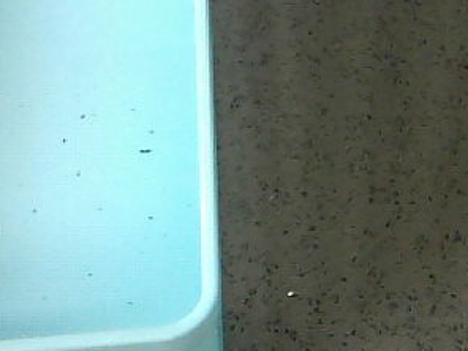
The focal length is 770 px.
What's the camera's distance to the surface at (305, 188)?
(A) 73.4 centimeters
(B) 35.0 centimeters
B
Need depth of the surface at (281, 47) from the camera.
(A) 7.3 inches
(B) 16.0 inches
B
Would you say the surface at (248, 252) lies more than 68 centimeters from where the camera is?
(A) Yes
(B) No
B
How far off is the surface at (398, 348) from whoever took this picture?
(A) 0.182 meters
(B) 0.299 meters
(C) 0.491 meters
B
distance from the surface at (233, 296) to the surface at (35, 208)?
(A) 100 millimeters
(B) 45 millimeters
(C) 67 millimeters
A
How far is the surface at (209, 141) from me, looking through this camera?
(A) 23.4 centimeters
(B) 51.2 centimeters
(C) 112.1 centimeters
A
